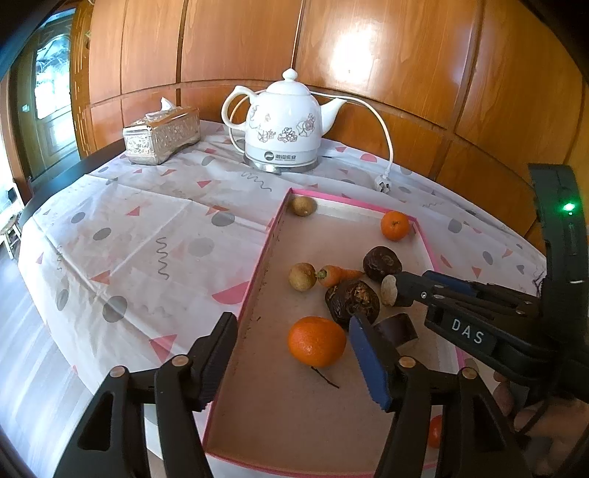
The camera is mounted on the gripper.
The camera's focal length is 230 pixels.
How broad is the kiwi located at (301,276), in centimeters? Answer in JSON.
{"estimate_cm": 2.4}
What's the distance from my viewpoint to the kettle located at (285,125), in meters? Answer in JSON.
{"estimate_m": 0.334}
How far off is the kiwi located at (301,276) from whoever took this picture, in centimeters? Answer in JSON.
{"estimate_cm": 19.5}
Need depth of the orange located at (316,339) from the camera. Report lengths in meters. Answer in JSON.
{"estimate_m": 0.140}
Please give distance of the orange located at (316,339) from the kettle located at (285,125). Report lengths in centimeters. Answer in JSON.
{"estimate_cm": 33.7}
